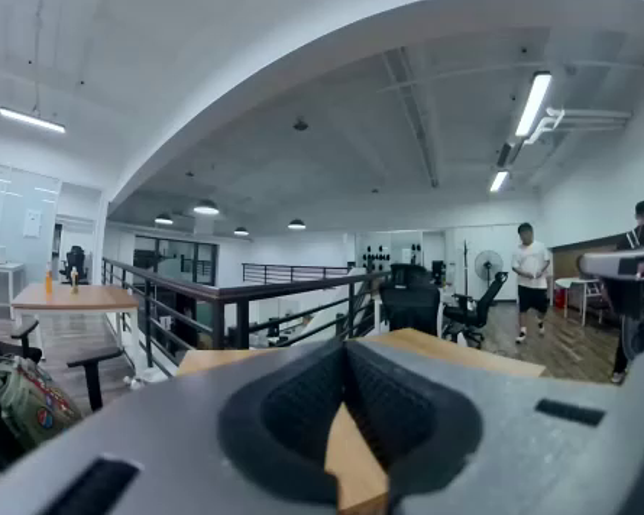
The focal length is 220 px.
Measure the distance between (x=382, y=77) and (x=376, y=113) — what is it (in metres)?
0.753

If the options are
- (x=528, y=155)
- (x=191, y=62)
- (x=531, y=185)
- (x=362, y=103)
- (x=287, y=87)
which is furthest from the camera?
(x=531, y=185)

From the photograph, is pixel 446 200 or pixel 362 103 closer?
pixel 362 103

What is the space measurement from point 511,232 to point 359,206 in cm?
439.3

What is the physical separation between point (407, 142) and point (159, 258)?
7.369 meters

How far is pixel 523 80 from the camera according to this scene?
1610mm

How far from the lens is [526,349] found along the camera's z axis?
2105 millimetres

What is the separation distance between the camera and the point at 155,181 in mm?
5148

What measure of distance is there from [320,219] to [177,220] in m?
4.299

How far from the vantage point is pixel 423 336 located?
110.8 cm

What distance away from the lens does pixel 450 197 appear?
17.183ft

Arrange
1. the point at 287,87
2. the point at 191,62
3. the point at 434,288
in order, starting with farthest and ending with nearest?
the point at 191,62, the point at 434,288, the point at 287,87

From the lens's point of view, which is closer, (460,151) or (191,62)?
(191,62)

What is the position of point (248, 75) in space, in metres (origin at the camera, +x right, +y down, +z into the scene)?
(-0.440, -0.988, 0.951)

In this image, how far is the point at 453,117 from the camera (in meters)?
2.753

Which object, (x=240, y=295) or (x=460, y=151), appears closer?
(x=240, y=295)

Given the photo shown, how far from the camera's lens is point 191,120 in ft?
4.319

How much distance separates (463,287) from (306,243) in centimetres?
466.9

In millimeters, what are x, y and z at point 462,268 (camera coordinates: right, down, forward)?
(3769, 372, 5211)

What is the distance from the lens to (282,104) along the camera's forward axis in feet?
9.423

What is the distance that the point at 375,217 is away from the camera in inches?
235.28

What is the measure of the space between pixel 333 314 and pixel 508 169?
15.042 ft

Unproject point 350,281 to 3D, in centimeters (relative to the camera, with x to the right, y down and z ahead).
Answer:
(29.9, 25.3, 226.8)
